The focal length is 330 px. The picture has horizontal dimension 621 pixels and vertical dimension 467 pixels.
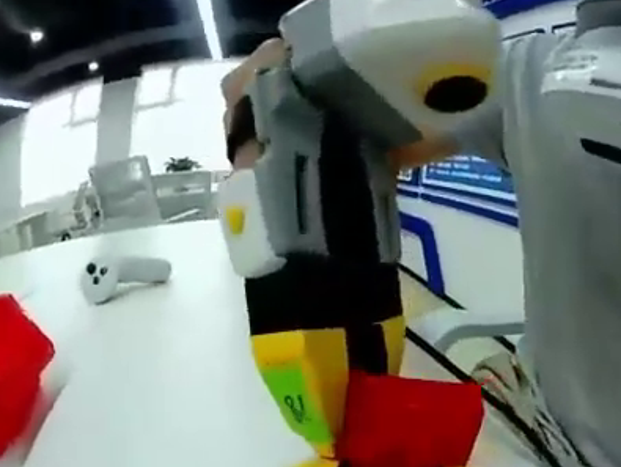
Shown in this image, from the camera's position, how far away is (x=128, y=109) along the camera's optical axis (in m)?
4.06

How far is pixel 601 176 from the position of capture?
0.17 m

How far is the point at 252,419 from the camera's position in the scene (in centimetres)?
17.8

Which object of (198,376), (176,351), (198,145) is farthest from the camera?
(198,145)

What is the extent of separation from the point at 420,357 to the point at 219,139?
4760 millimetres

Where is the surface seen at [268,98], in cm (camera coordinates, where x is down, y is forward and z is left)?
(-4.5, 10.3, 1.5)

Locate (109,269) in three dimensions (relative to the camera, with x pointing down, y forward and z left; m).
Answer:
(0.028, 0.373, 0.263)

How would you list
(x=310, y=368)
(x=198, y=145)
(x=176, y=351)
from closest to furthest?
(x=310, y=368) < (x=176, y=351) < (x=198, y=145)

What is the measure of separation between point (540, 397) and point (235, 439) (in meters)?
0.29

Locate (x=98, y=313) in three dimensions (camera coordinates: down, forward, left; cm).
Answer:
(7.4, 33.1, 25.9)

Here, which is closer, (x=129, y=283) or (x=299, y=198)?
(x=299, y=198)

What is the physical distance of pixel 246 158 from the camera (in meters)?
0.11

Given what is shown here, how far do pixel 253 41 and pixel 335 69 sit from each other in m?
4.81

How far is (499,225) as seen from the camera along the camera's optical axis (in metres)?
1.65

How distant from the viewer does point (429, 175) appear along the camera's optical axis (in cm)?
244.9

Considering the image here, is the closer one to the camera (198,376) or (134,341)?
(198,376)

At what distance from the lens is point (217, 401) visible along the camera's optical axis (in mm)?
194

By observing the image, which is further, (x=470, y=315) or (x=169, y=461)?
(x=470, y=315)

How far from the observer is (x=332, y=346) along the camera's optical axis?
99 mm

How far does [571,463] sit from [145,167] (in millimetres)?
1646

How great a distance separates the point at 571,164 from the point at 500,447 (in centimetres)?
21.3

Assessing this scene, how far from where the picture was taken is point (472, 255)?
6.212 ft

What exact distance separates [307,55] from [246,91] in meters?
0.03
